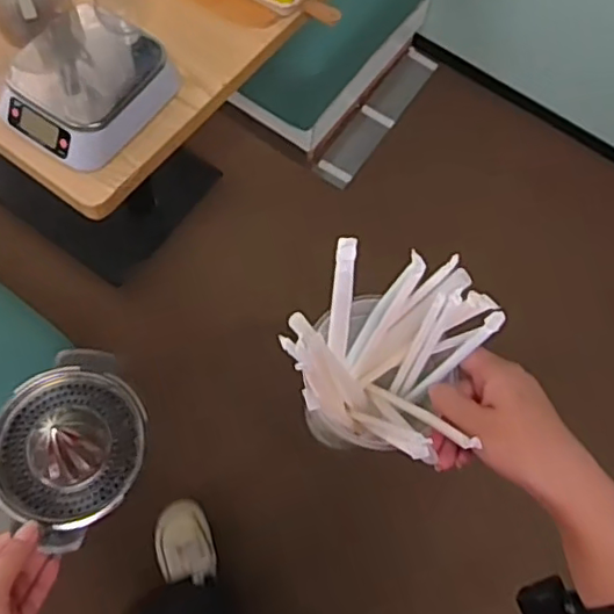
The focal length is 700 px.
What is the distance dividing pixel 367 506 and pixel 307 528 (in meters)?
0.132

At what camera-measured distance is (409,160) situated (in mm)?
1761

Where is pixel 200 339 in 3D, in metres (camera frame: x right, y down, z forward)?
(-0.256, 0.076, 1.665)

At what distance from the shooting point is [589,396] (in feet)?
7.079

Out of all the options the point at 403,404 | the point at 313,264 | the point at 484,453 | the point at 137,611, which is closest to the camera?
the point at 484,453

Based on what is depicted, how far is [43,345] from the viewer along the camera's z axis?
1242mm

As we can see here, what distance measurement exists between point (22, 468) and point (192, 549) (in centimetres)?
84.2

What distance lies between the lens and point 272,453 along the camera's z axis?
4.965 feet

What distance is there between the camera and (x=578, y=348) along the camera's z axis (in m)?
2.136

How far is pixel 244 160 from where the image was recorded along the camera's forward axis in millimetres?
1734

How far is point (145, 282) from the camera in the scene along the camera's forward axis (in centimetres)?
163.8

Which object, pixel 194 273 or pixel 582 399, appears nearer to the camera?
pixel 194 273

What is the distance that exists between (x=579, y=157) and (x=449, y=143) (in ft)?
1.207

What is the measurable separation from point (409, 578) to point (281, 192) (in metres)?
0.930

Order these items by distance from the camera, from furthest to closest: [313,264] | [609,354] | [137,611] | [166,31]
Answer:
[609,354] > [313,264] > [137,611] > [166,31]

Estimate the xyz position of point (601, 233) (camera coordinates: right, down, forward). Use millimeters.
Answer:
(826, -208, 1976)

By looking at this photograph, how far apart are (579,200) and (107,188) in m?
1.423

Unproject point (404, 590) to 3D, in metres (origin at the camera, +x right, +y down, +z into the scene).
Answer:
(0.191, 0.558, 1.435)

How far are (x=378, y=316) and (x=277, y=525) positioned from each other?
3.368 feet

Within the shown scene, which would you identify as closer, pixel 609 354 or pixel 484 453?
pixel 484 453

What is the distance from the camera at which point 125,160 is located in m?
0.925

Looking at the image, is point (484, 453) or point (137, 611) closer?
point (484, 453)

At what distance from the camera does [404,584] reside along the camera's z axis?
1438mm
